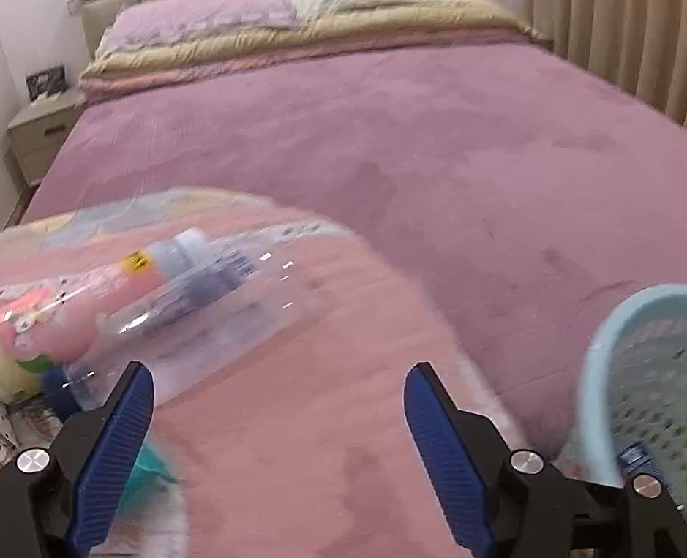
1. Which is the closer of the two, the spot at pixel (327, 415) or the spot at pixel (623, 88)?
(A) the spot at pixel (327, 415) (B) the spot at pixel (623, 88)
A
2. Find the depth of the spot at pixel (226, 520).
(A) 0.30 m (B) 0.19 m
B
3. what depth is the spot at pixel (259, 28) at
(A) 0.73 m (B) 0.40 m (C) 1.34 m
C
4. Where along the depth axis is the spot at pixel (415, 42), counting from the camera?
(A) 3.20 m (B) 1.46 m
B
